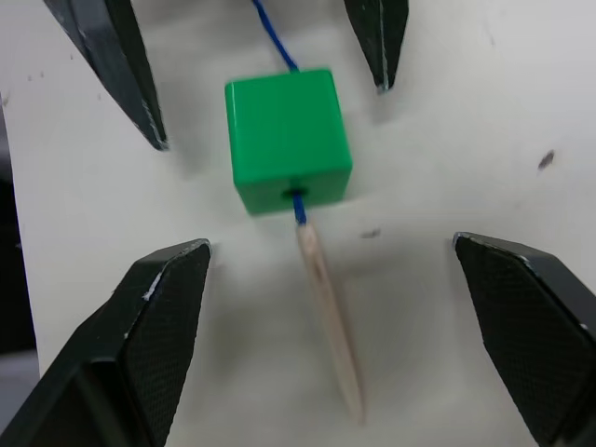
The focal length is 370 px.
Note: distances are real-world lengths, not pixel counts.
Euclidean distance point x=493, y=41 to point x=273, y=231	4.2 inches
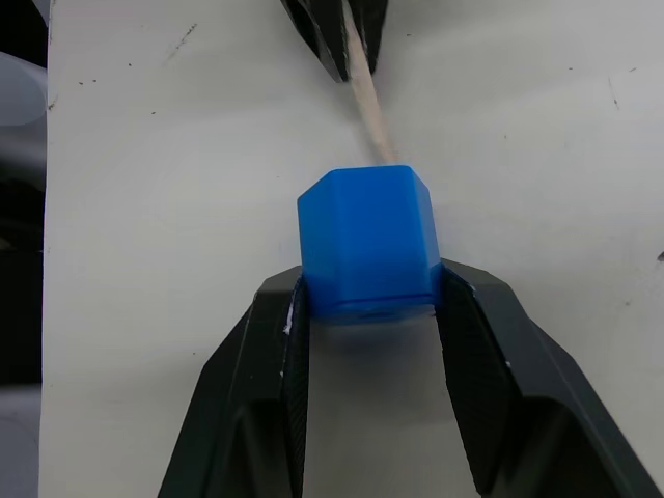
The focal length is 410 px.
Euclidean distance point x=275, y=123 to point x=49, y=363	3.4 inches
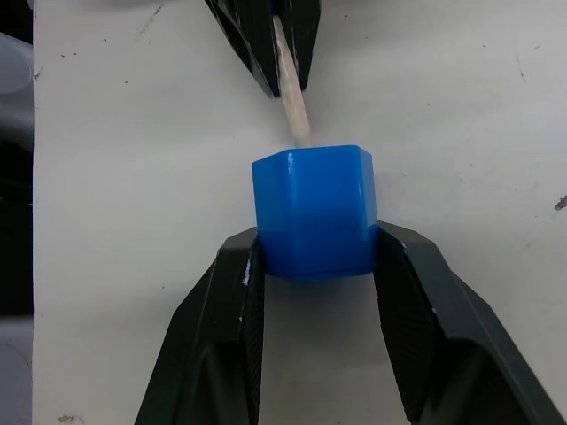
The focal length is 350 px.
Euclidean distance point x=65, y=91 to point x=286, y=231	3.9 inches
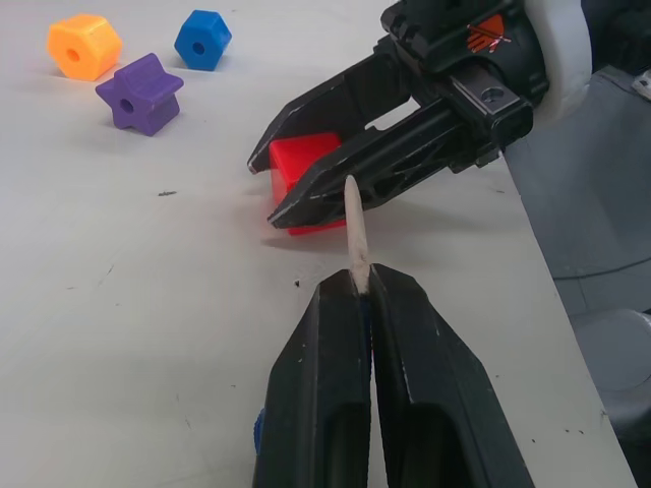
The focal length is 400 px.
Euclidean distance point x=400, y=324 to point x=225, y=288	3.4 inches
